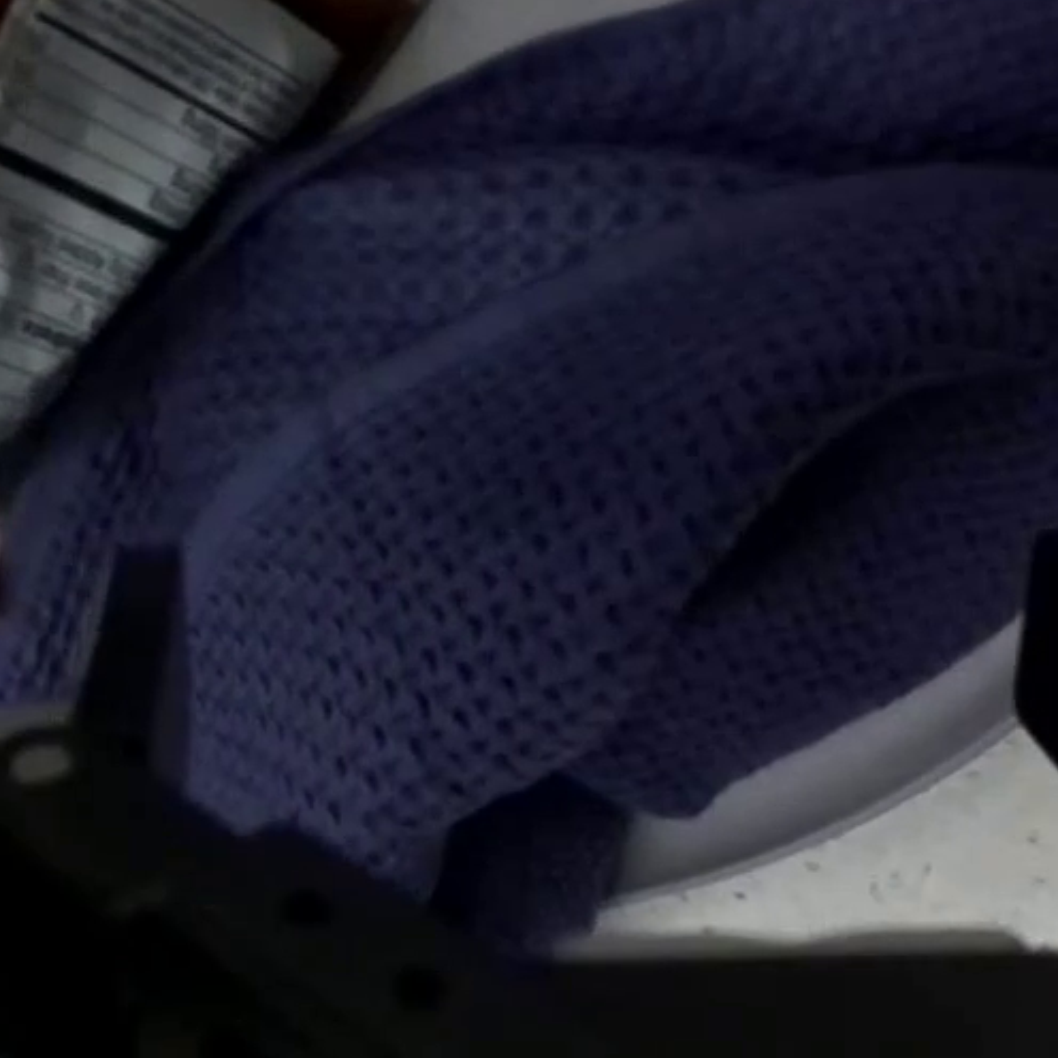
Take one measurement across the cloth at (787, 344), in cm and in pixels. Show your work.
Real size ≈ 10.1 cm
Endpoints: (568, 33), (993, 636)
Apparent size = sqrt((993 - 568)^2 + (636 - 33)^2) = 738 px
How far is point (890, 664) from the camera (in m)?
0.215
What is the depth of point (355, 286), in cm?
20.4
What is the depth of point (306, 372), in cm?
20.5
